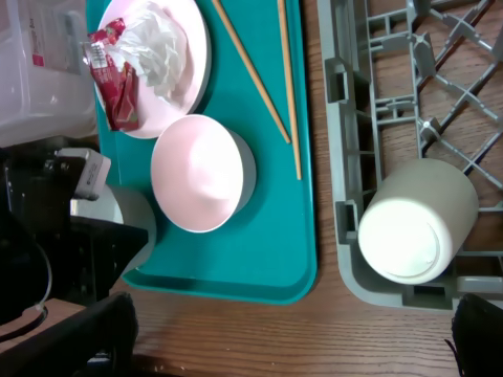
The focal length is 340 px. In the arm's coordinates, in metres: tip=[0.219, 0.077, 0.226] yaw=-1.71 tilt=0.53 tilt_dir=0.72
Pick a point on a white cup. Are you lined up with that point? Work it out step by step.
White cup: pixel (420, 214)
Where the gripper would land: (376, 229)
Offset right in the image ≈ 0.025 m
Offset up in the image ≈ 0.012 m
Image right, in the arm's axes = (cos(yaw), sin(yaw)) = (cos(-1.71), sin(-1.71)) = (-0.139, -0.990)
Image up, in the arm's axes = (-sin(yaw), cos(yaw)) = (0.990, -0.139)
Move = offset right · image right + offset up · image up = 0.025 · (-0.139, -0.990) + 0.012 · (0.990, -0.139) = (0.008, -0.026) m
Goal = tip + move = (0.219, 0.077) + (0.008, -0.026) = (0.227, 0.051) m
Length of the move = √(0.008² + (-0.026)²) = 0.027 m
Lined up (within 0.02 m)? 0.027 ≥ 0.02, so no
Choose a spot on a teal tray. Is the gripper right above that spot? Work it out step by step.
Teal tray: pixel (248, 262)
Where the gripper would land: (376, 229)
Offset right in the image ≈ -0.161 m
Offset up in the image ≈ -0.075 m
Image right, in the arm's axes = (cos(yaw), sin(yaw)) = (cos(-1.71), sin(-1.71)) = (-0.139, -0.990)
Image up, in the arm's axes = (-sin(yaw), cos(yaw)) = (0.990, -0.139)
Move = offset right · image right + offset up · image up = -0.161 · (-0.139, -0.990) + (-0.075) · (0.990, -0.139) = (-0.052, 0.170) m
Goal = tip + move = (0.219, 0.077) + (-0.052, 0.170) = (0.167, 0.247) m
Length of the move = √((-0.052)² + 0.170²) = 0.178 m
Lined up (within 0.02 m)? 0.178 ≥ 0.02, so no
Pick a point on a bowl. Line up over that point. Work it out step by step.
Bowl: pixel (204, 169)
Where the gripper would land: (376, 229)
Offset right in the image ≈ -0.214 m
Offset up in the image ≈ 0.029 m
Image right, in the arm's axes = (cos(yaw), sin(yaw)) = (cos(-1.71), sin(-1.71)) = (-0.139, -0.990)
Image up, in the arm's axes = (-sin(yaw), cos(yaw)) = (0.990, -0.139)
Move = offset right · image right + offset up · image up = -0.214 · (-0.139, -0.990) + 0.029 · (0.990, -0.139) = (0.058, 0.208) m
Goal = tip + move = (0.219, 0.077) + (0.058, 0.208) = (0.277, 0.285) m
Length of the move = √(0.058² + 0.208²) = 0.216 m
Lined up to begin with (within 0.02 m)? 0.216 ≥ 0.02, so no
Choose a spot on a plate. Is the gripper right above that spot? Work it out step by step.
Plate: pixel (157, 113)
Where the gripper would land: (376, 229)
Offset right in the image ≈ -0.289 m
Offset up in the image ≈ 0.095 m
Image right, in the arm's axes = (cos(yaw), sin(yaw)) = (cos(-1.71), sin(-1.71)) = (-0.139, -0.990)
Image up, in the arm's axes = (-sin(yaw), cos(yaw)) = (0.990, -0.139)
Move = offset right · image right + offset up · image up = -0.289 · (-0.139, -0.990) + 0.095 · (0.990, -0.139) = (0.134, 0.273) m
Goal = tip + move = (0.219, 0.077) + (0.134, 0.273) = (0.353, 0.350) m
Length of the move = √(0.134² + 0.273²) = 0.304 m
Lined up (within 0.02 m)? 0.304 ≥ 0.02, so no
